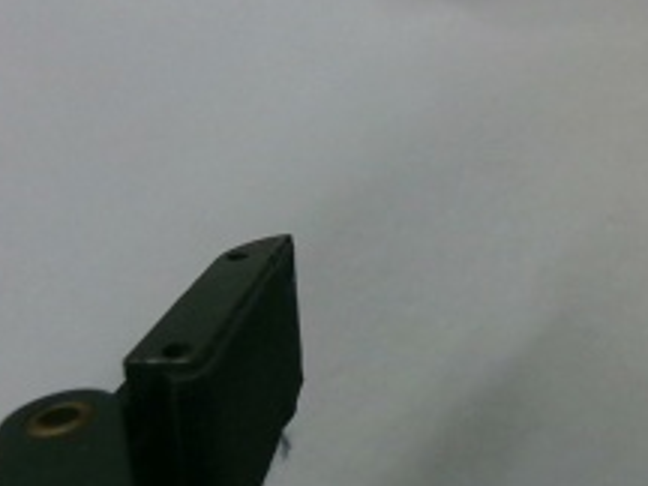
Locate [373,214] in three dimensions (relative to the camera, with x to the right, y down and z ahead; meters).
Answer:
(0.014, -0.008, 0.178)

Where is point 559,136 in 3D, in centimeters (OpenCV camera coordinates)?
(6.6, -3.0, 17.3)

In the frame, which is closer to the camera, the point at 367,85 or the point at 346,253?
the point at 346,253

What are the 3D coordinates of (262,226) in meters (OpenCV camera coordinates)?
(-0.016, -0.005, 0.186)

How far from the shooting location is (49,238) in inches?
8.07

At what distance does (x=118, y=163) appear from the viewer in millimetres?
212

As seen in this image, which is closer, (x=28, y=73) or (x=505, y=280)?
(x=505, y=280)

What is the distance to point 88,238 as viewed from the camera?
0.201m

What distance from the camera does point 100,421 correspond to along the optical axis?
0.233ft

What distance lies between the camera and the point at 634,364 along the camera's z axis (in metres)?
0.140

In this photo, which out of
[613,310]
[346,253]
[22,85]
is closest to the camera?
[613,310]

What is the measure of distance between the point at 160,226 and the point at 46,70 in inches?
3.35

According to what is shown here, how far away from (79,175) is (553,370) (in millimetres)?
152

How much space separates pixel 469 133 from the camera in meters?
0.182

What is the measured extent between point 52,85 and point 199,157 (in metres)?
0.068

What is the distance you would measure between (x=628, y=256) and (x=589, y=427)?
0.144 feet

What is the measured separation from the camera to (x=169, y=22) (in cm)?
23.7

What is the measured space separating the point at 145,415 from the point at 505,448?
93mm

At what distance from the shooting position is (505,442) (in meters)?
0.141

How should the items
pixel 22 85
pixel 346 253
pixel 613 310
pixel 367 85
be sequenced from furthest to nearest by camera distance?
pixel 22 85, pixel 367 85, pixel 346 253, pixel 613 310

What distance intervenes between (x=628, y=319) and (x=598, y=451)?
32 mm

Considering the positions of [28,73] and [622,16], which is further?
[28,73]

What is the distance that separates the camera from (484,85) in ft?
0.618
